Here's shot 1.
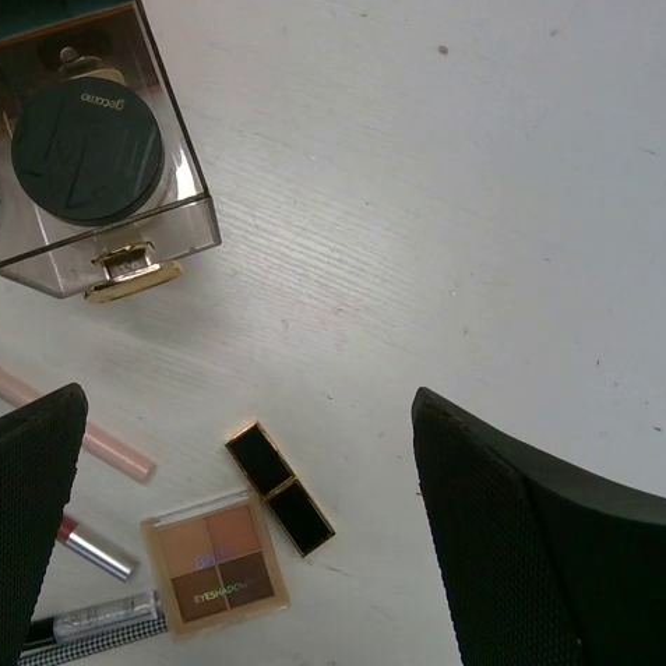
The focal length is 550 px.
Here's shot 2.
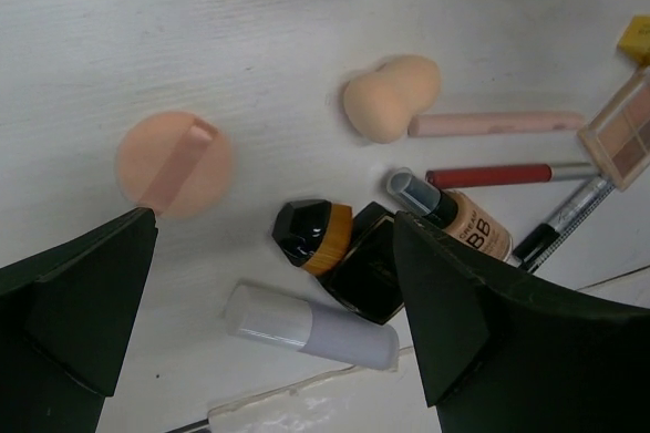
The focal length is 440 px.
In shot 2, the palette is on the right.
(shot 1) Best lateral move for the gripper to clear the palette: right.
